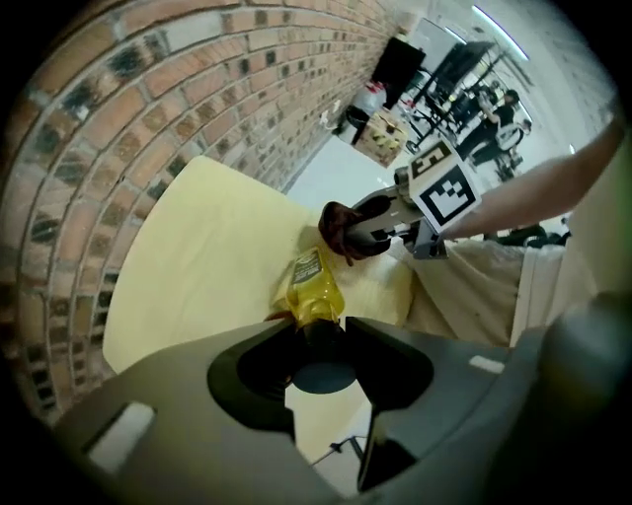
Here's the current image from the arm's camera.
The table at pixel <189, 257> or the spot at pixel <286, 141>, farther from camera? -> The spot at pixel <286, 141> is deeper.
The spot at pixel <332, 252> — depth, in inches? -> Its depth is about 11.2 in.
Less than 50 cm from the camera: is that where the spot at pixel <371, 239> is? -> Yes
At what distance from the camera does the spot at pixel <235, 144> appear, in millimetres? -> 371 mm.
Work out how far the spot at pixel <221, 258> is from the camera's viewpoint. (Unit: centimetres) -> Depth: 24.1 cm.
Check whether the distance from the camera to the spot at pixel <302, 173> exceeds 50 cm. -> Yes
